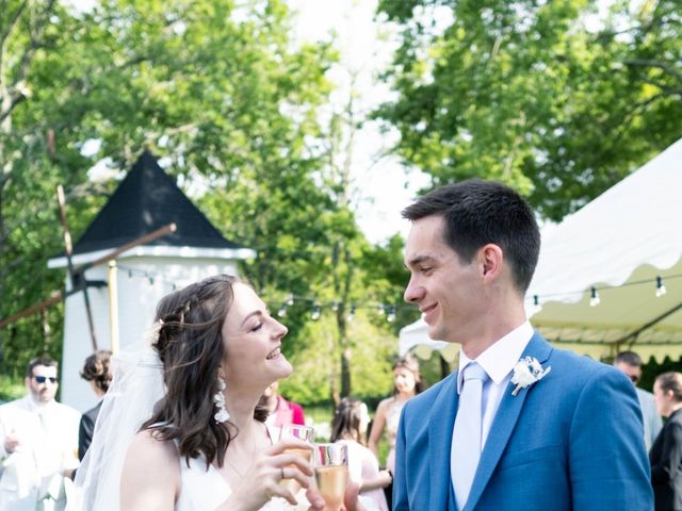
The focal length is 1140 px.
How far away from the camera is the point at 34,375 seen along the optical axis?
877 cm

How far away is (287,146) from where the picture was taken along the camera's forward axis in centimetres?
2908

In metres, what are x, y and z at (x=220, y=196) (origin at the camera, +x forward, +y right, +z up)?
(34.53, -3.66, 1.79)

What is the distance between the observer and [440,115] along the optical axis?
2316cm

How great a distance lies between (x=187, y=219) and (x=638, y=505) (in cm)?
2625

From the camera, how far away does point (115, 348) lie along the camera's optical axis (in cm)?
1664

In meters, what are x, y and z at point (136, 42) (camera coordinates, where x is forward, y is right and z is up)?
(30.17, -5.40, 5.65)

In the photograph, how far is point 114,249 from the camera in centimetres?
2769

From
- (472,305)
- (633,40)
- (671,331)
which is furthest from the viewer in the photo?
(633,40)

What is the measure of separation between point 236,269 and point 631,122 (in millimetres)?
9782

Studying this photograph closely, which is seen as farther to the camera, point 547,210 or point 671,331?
point 547,210

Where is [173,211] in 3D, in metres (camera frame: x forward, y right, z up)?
(28.41, -4.18, 1.10)

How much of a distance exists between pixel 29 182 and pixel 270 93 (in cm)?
634

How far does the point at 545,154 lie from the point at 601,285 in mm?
19188

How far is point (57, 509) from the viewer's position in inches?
307

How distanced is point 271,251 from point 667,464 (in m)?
23.7

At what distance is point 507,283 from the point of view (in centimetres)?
276

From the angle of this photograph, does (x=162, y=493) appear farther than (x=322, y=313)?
No

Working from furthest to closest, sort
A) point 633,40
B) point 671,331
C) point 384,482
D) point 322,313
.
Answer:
point 322,313 → point 633,40 → point 671,331 → point 384,482

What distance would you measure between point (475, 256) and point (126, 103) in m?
25.2

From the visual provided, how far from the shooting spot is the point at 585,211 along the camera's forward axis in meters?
9.02

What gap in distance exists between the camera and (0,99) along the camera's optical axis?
1169 inches

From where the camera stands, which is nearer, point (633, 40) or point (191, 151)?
point (633, 40)
